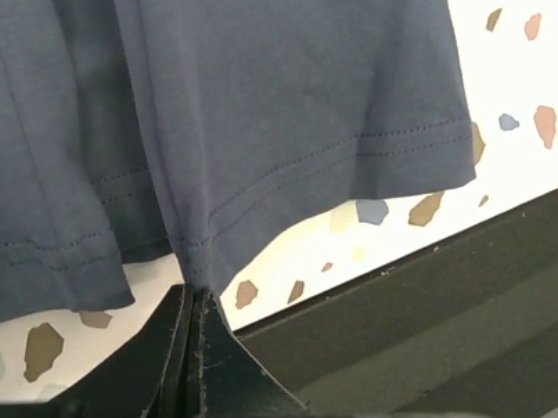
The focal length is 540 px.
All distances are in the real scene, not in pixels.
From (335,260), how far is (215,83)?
8.4 centimetres

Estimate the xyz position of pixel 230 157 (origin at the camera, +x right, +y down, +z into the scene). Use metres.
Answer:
(-0.015, -0.016, 0.169)

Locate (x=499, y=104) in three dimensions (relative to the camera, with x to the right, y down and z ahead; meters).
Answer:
(0.087, -0.042, 0.224)

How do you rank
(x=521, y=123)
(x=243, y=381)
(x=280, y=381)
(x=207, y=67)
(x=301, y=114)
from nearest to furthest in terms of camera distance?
1. (x=243, y=381)
2. (x=207, y=67)
3. (x=301, y=114)
4. (x=280, y=381)
5. (x=521, y=123)

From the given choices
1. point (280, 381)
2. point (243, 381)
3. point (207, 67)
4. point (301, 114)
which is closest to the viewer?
point (243, 381)

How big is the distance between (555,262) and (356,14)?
156mm

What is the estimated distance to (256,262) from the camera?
19.3cm

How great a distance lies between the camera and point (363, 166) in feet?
0.641

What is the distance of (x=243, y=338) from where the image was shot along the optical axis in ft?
0.642

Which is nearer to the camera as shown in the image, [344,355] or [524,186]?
[344,355]

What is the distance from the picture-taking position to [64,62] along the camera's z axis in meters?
0.138

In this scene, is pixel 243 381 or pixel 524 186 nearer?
pixel 243 381

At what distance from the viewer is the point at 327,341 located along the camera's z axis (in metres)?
0.211

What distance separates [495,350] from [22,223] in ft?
0.687

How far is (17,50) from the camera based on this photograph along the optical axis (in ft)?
0.426

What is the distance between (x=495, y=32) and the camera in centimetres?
21.4

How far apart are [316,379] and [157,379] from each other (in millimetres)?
139

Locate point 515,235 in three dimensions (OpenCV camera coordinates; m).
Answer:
(0.101, 0.012, 0.243)

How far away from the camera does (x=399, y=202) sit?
0.214 meters

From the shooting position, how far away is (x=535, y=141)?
0.237 metres

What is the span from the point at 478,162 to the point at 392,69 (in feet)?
0.220

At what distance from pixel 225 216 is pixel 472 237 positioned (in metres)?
0.116

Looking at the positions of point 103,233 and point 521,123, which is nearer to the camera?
point 103,233
